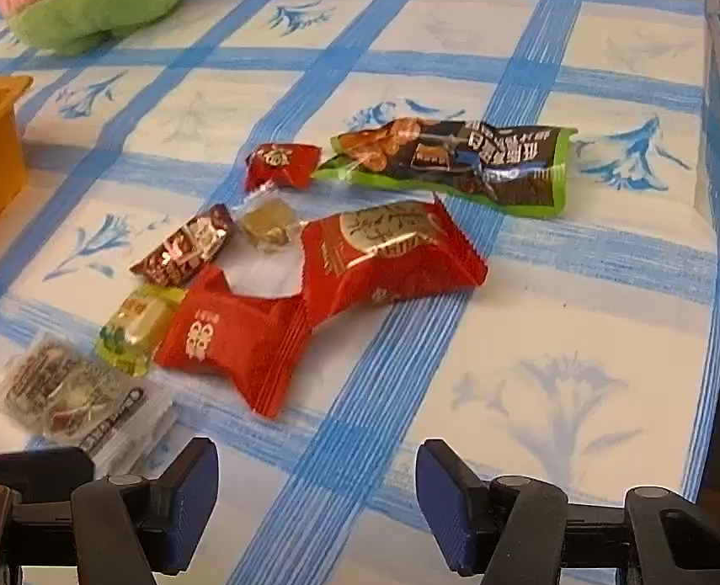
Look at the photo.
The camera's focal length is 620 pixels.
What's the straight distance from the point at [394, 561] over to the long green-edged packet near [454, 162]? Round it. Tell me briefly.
Somewhere around 0.16 metres.
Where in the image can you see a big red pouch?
[235, 343]
